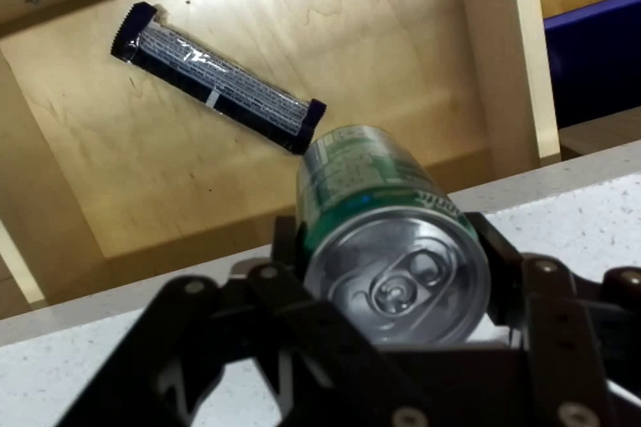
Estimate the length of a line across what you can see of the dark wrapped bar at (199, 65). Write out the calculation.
True size: about 15.7 cm
Edges: (121, 23), (315, 128)
Apparent size = sqrt((315 - 121)^2 + (128 - 23)^2) = 221 px
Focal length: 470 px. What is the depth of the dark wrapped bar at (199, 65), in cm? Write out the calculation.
Depth = focal length * true size / apparent size = 470 * 15.7 / 221 = 33.4 cm
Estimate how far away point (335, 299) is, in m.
0.140
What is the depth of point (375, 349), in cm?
8.9
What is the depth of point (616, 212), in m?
0.225
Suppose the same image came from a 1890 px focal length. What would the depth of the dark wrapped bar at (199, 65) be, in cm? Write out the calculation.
Depth = focal length * true size / apparent size = 1890 * 15.7 / 221 = 134.3 cm
